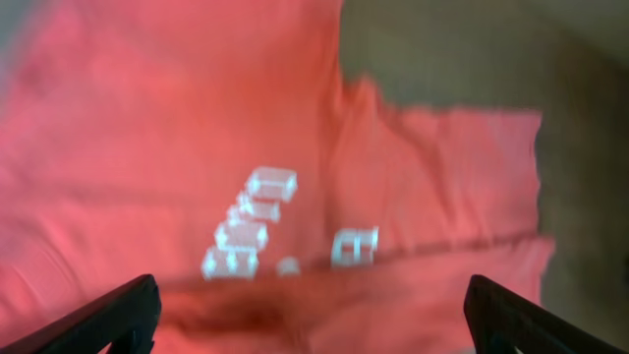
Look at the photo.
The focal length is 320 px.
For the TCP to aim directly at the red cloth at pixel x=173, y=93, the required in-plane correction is 10.7 cm to the left and 2.3 cm up.
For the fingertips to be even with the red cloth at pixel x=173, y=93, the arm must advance 17.3 cm.
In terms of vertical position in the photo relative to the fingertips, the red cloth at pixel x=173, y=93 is further up.
